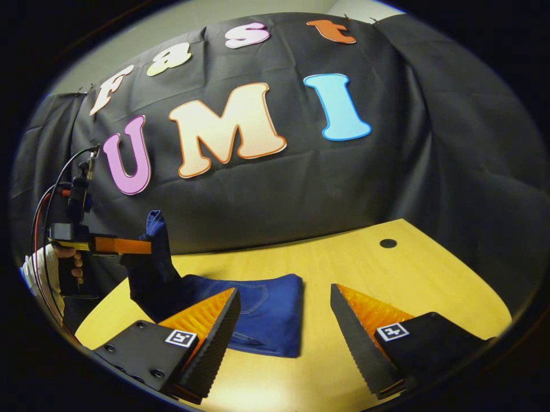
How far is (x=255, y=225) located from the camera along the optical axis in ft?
2.084

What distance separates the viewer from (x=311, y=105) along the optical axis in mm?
514

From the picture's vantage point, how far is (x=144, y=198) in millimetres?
587

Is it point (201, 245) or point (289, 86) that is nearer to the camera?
point (289, 86)

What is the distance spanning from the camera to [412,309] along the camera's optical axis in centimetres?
22.0

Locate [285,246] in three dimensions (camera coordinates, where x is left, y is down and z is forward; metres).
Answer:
(-0.037, 0.164, 0.637)

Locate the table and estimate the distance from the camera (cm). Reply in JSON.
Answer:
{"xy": [432, 274], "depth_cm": 27.9}

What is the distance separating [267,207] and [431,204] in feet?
2.255

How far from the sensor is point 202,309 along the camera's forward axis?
3.92 inches

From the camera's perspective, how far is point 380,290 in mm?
308

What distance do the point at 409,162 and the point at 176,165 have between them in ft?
2.785

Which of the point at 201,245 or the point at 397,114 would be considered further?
the point at 201,245

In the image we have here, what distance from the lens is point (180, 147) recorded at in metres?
0.541

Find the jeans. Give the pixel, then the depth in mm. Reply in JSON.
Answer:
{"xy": [266, 314], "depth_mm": 295}

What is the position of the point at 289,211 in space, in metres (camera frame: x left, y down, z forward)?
(-0.049, 0.021, 0.610)

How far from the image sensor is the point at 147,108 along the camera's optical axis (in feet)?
1.562

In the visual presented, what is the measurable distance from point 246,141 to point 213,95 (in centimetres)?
25.2

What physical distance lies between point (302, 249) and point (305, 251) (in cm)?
1.7
